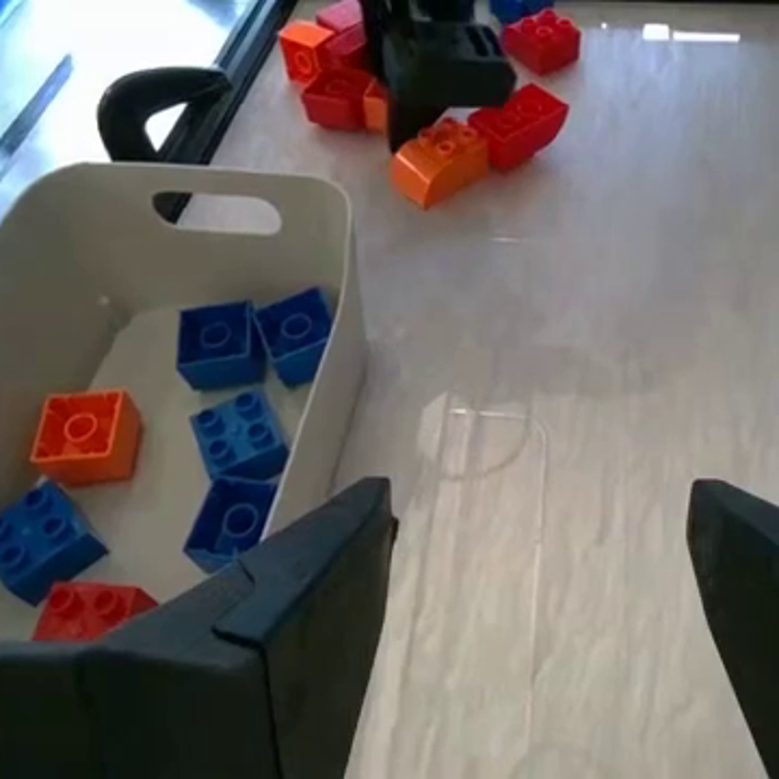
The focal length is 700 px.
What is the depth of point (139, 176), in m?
0.285
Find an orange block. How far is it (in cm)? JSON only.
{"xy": [89, 420], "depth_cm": 28.5}
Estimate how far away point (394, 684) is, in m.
0.244
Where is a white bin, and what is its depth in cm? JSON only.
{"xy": [55, 321], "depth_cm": 29.7}
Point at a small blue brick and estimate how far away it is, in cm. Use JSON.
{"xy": [42, 548], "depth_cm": 25.5}
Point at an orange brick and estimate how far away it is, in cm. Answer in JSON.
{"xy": [306, 35], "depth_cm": 42.8}
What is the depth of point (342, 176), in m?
0.398
